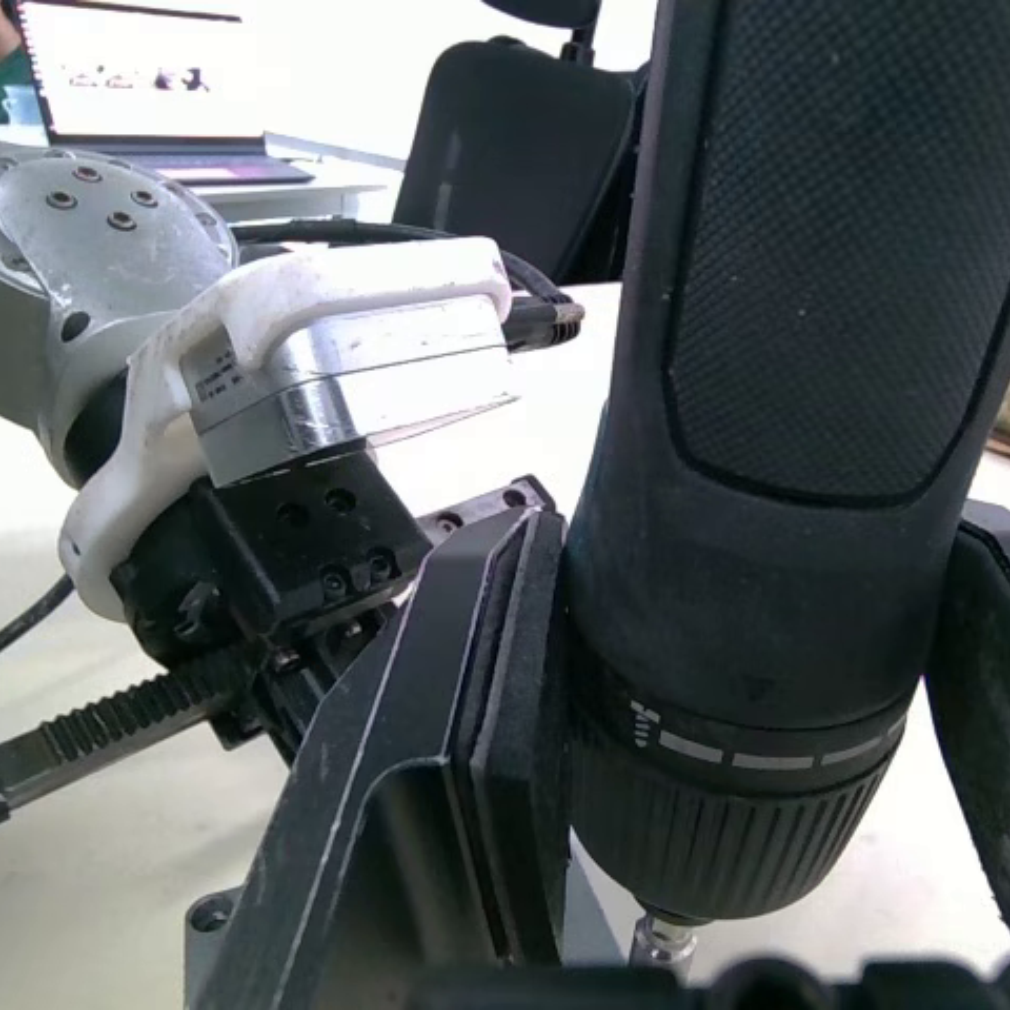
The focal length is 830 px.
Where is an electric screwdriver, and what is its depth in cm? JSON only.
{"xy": [863, 173], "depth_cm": 6.0}
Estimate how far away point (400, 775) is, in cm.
5.8
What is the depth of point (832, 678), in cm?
7.7
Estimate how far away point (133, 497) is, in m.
0.146
